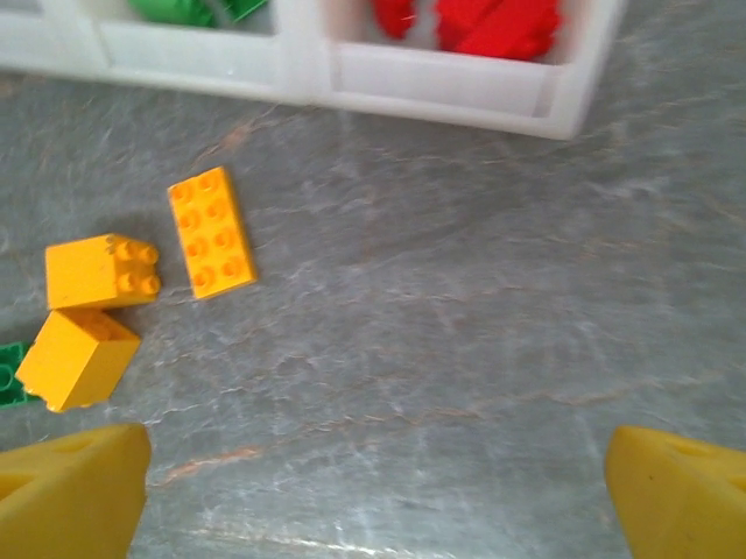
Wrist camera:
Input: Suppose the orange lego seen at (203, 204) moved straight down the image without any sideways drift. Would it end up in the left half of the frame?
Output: yes
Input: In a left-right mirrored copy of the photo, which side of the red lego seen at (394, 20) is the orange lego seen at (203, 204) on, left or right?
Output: right
